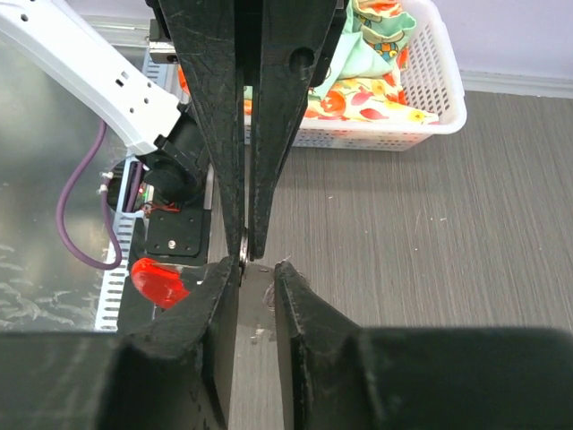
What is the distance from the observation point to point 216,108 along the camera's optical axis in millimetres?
122

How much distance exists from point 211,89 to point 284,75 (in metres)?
0.022

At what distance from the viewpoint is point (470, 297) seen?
532 mm

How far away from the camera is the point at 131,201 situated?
0.518 metres

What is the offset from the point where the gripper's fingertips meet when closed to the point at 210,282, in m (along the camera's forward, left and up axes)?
(-0.037, 0.010, 0.000)

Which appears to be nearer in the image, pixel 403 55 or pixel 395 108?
pixel 395 108

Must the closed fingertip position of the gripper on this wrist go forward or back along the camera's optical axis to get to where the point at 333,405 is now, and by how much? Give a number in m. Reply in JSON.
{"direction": "back", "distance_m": 0.103}

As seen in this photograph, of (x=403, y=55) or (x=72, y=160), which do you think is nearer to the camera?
(x=72, y=160)

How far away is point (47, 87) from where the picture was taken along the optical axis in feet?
1.866

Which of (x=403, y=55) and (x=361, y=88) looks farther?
(x=403, y=55)

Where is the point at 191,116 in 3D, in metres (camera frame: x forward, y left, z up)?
(0.417, 0.104, 0.108)

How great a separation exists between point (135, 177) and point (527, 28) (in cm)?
68.0

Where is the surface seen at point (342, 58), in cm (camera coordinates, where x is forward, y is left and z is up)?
(55.8, -7.9, 22.2)

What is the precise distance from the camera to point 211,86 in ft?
0.384

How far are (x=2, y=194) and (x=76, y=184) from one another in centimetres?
9.6

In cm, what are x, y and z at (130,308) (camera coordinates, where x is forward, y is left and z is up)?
(46.1, 19.2, -11.5)

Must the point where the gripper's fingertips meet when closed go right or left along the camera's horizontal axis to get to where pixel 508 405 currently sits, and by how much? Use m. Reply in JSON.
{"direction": "right", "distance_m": 0.030}

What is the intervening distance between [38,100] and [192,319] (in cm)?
62.1

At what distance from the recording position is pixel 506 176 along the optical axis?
61.8cm

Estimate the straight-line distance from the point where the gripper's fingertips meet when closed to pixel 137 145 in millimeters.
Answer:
298

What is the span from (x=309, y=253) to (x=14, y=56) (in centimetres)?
55.1

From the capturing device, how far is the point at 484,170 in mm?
616

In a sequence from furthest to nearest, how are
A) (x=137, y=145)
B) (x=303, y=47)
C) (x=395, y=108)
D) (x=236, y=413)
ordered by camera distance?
(x=395, y=108) → (x=236, y=413) → (x=137, y=145) → (x=303, y=47)

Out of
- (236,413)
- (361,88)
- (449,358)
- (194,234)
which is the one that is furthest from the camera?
(361,88)

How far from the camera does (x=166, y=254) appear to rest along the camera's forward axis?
490mm

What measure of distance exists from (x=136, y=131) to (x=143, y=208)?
0.525 ft

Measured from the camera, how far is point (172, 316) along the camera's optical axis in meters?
0.086
